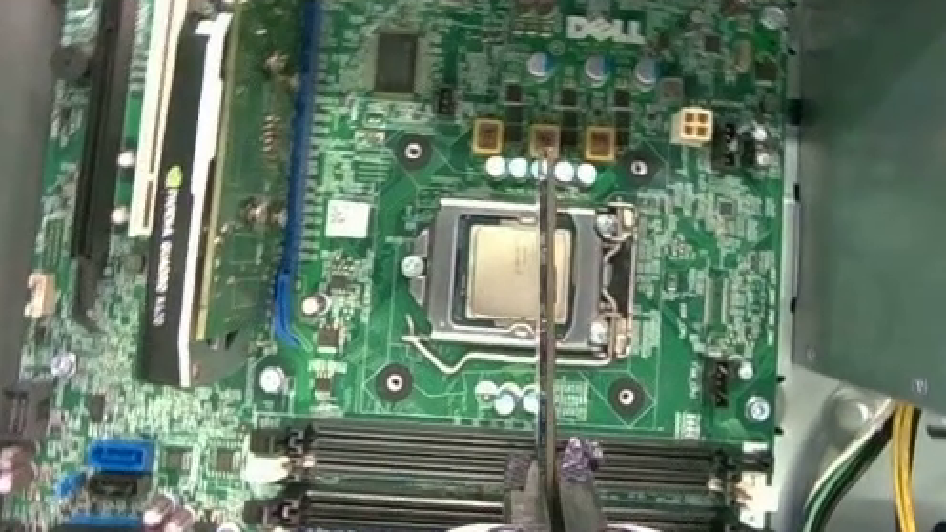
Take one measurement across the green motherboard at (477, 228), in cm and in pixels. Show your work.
Real span ≈ 24.2 cm
Edge pixels: (43, 184), (778, 260)
Span in pixels = √((778 - 43)² + (260 - 184)²) = 739 px
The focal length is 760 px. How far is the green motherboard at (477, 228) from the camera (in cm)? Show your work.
Depth = focal length · real span / span in pixels = 760 · 24.2 / 739 = 24.9 cm
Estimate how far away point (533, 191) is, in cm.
24.8
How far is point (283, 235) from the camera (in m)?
0.233
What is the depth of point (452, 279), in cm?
24.2
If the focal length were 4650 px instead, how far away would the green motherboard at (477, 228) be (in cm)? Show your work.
Depth = focal length · real span / span in pixels = 4650 · 24.2 / 739 = 152.3 cm
